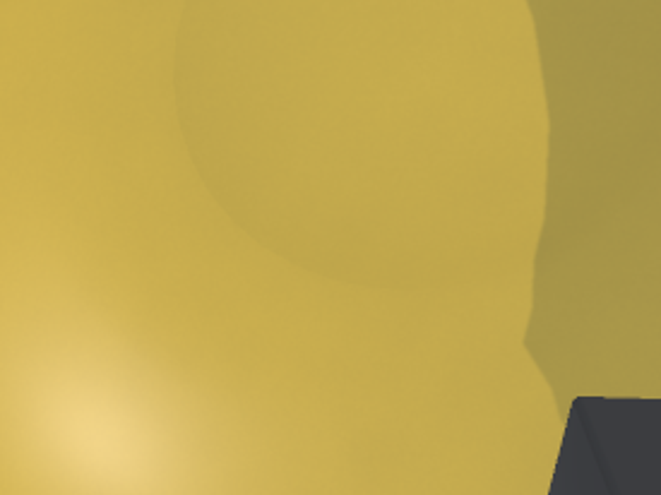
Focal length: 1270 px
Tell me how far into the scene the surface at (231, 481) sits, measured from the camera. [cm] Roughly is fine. 21 centimetres
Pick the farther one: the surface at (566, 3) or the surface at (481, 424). The surface at (481, 424)
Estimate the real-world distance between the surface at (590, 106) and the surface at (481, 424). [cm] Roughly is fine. 6 centimetres
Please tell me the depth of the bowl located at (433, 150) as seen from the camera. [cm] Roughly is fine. 20 centimetres
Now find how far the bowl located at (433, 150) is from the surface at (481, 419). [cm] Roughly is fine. 5 centimetres
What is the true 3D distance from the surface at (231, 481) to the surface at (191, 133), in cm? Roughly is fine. 6 centimetres
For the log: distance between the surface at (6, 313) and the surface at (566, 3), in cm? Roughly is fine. 9 centimetres
